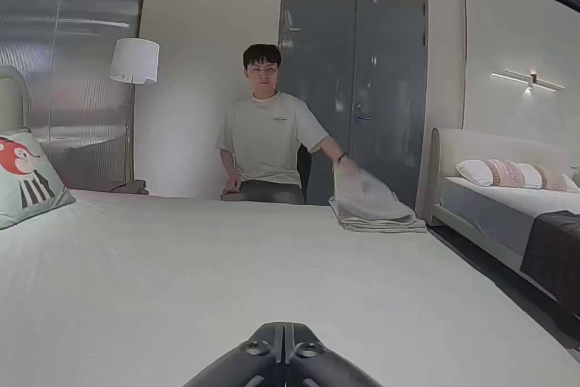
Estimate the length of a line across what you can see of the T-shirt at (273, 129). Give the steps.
Actual span ≈ 51.9 cm
Edge pixels: (245, 179), (293, 96)
Span in pixels = √((293 − 245)² + (179 − 96)²) = 96 px
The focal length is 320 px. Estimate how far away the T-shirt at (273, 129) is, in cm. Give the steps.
Depth = focal length × actual span ÷ span in pixels = 320 × 51.9 ÷ 96 = 173.0 cm
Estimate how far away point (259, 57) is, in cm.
153.4
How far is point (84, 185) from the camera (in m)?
2.039
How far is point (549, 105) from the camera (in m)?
2.787
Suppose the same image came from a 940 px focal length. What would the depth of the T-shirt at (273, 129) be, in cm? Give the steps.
Depth = focal length × actual span ÷ span in pixels = 940 × 51.9 ÷ 96 = 508.2 cm
